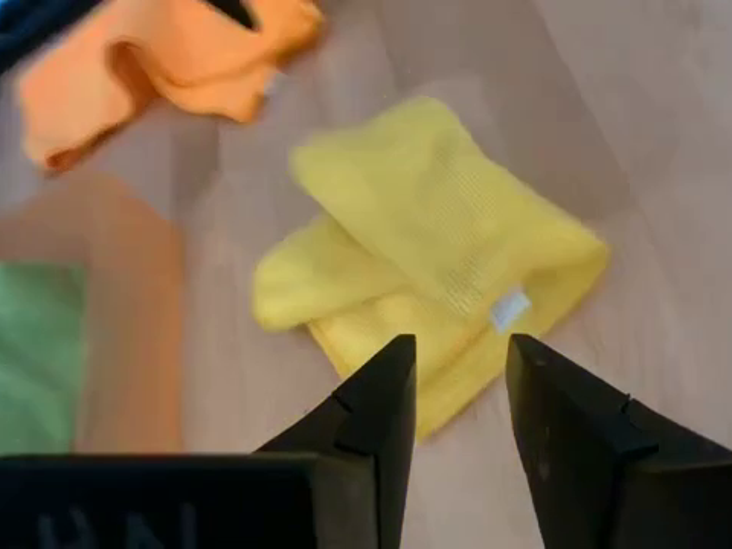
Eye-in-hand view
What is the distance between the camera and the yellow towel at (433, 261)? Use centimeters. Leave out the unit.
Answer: 21.4
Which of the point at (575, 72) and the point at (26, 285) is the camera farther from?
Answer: point at (26, 285)
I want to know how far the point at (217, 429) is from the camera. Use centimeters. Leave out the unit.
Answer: 29.3
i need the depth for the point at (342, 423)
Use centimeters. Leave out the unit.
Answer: 6.7
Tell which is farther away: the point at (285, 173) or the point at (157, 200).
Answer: point at (157, 200)
